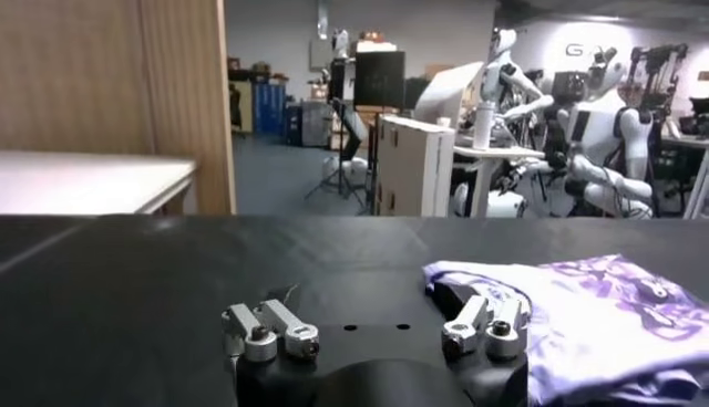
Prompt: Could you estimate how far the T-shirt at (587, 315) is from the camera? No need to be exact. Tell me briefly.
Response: The camera is separated from the T-shirt at (587, 315) by 34cm.

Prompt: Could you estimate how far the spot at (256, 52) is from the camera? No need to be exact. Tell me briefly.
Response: The camera is separated from the spot at (256, 52) by 668cm.

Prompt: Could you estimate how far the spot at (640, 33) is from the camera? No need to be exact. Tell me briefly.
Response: The camera is separated from the spot at (640, 33) by 612cm.

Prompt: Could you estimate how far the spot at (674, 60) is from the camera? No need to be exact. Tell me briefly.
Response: The camera is separated from the spot at (674, 60) by 222cm.

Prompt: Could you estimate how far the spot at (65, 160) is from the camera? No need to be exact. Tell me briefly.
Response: The camera is separated from the spot at (65, 160) by 101cm.

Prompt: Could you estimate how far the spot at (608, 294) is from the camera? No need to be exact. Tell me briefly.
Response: The camera is separated from the spot at (608, 294) by 38cm.

